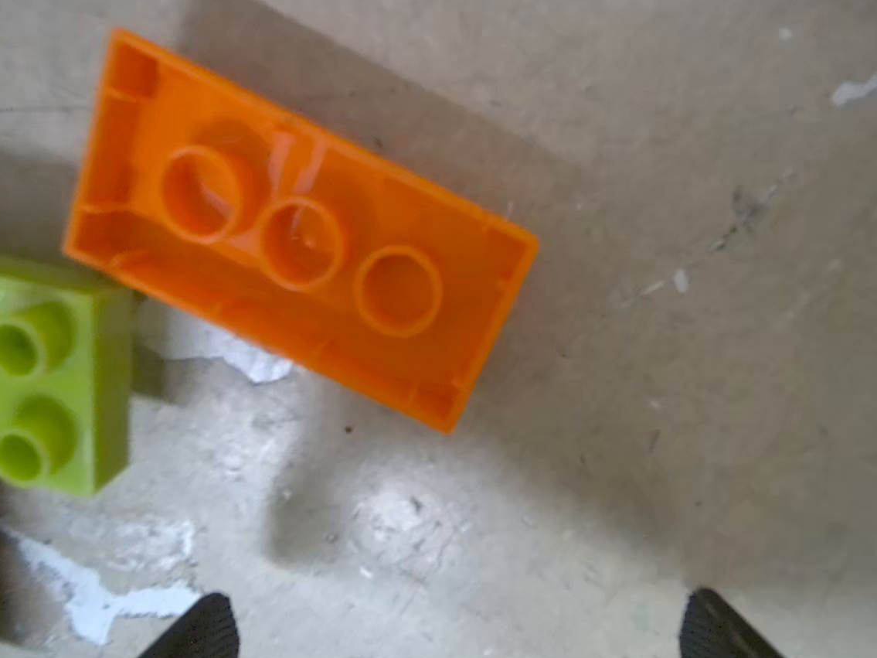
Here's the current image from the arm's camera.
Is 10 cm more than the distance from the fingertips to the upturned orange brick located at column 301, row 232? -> Yes
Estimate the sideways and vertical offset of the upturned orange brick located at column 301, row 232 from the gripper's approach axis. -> Left: 2.5 cm, up: 6.3 cm
